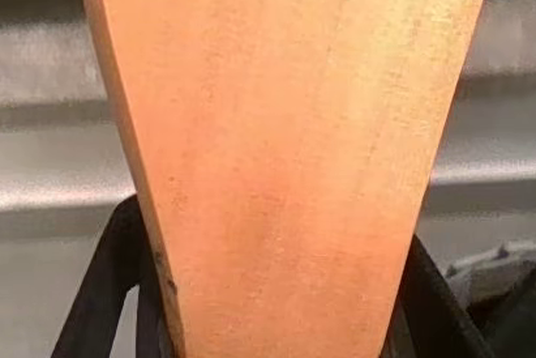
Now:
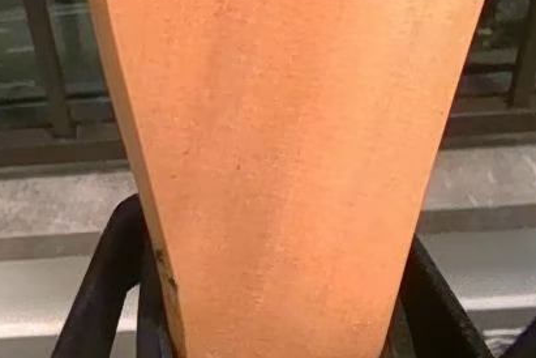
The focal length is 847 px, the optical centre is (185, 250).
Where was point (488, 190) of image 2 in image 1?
[515, 50]
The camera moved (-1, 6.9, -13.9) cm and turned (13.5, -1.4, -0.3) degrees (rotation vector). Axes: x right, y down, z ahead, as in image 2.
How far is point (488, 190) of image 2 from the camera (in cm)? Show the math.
Same point in image 1: (515, 50)
Lens distortion: small
Corrected for the turn = (515, 50) rotated by (-13.5, 1.4, 0.3) degrees = (530, 254)
Shift in y = 254 - 190 = 64 px
Pixels from centre = 254 - 250 = 4 px
Depth = (focal length * move down - pixels from centre * move ahead) / shift = (847 * 6.9 - 4 * (-13.9)) / 64 = (5844.3 - (-55.6)) / 64 = 5899.9 / 64 = 92.2 cm
